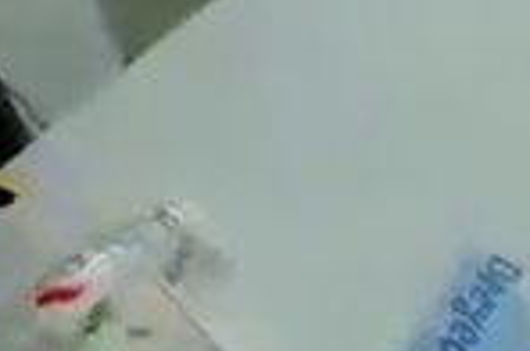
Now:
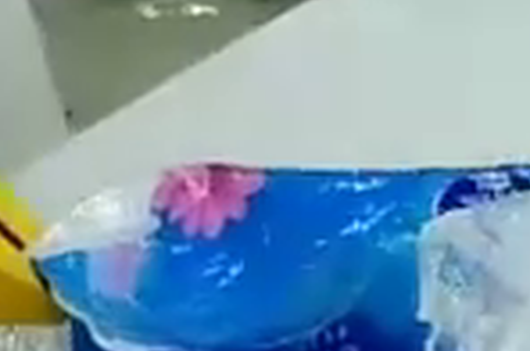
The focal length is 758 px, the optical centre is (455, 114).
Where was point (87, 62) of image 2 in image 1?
[146, 9]
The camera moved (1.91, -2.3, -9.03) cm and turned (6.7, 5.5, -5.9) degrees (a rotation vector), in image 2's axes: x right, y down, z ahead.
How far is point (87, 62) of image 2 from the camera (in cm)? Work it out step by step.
In image 1: (146, 9)
Lens distortion: too large to triangulate
Depth ≈ 344.4 cm
